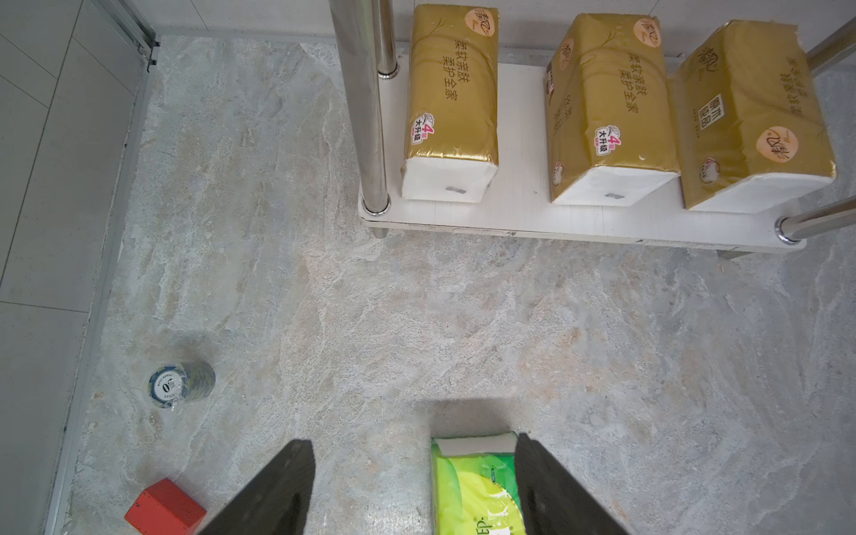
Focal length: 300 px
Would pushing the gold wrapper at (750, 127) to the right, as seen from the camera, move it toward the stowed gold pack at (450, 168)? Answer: No
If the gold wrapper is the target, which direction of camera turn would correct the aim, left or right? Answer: Right
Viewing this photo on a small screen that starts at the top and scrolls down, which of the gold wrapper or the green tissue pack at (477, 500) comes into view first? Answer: The gold wrapper
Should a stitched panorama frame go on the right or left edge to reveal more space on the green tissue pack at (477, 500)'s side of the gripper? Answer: Right
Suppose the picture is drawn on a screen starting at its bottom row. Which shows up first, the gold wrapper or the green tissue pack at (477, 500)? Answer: The green tissue pack
